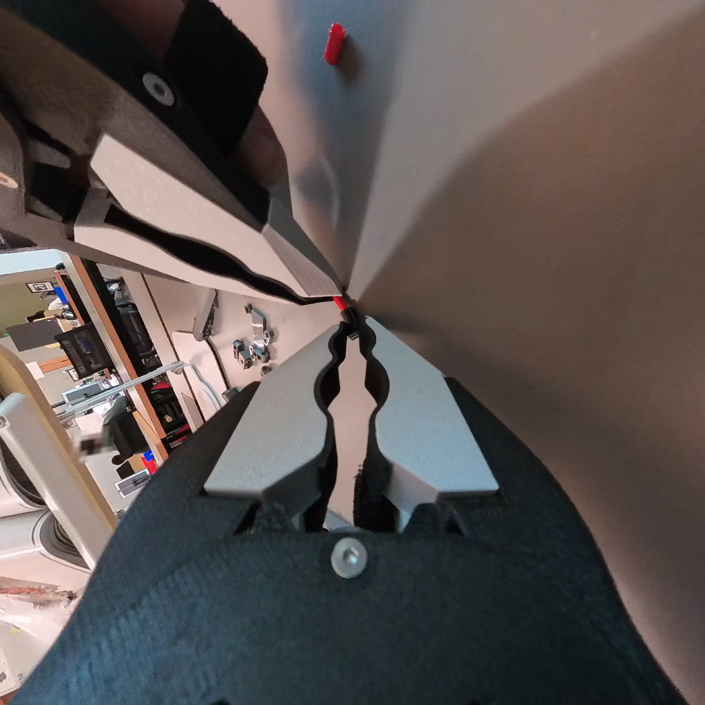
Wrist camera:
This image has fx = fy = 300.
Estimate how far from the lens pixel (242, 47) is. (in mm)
Its depth is about 79 millimeters.
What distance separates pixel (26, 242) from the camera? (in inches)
16.6 inches, roughly.
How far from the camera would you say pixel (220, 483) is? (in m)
0.065 meters.
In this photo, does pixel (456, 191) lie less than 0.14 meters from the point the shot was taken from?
yes
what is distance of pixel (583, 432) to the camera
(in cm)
Pixel (583, 432) sits about 9.9 centimeters away.
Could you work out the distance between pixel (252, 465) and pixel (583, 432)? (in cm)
Around 10.5 centimeters, point to point.
